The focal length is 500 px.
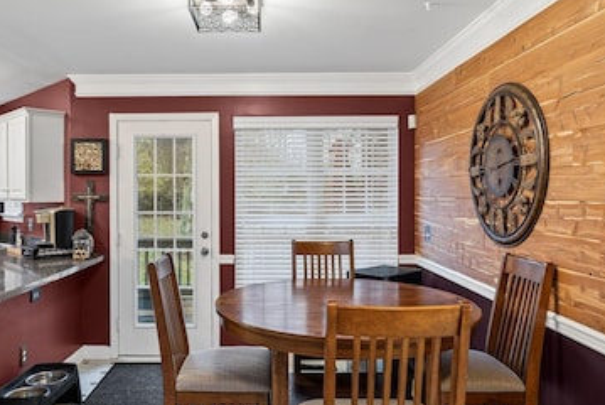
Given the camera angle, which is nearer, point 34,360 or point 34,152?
point 34,360

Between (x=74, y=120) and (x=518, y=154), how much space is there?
339 centimetres

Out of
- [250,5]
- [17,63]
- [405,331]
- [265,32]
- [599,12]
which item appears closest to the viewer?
[405,331]

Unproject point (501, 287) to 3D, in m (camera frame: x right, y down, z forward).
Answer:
(0.99, 0.43, 2.62)

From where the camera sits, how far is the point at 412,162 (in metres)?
4.29

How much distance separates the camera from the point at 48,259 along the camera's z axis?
3796 millimetres

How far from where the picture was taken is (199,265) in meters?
4.21

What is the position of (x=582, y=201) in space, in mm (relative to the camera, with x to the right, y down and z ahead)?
(1101, -5, 2090)

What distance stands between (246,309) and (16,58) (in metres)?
2.65

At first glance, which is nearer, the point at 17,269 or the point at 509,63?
the point at 509,63

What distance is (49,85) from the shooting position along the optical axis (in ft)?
14.4

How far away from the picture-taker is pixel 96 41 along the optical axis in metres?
3.18

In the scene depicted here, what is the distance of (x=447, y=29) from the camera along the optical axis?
10.2 feet

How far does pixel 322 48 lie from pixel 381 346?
7.57ft

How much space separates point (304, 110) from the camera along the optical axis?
4.23 meters

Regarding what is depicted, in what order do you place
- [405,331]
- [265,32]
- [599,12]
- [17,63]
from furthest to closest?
1. [17,63]
2. [265,32]
3. [599,12]
4. [405,331]

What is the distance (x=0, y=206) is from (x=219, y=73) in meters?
2.86

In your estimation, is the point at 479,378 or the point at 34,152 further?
the point at 34,152

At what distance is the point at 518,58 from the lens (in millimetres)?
2598

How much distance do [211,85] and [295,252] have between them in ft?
5.41

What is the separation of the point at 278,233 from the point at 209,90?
52.4 inches

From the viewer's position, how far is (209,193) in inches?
165

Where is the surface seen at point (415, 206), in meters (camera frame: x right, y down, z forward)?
(0.92, 0.03, 4.27)
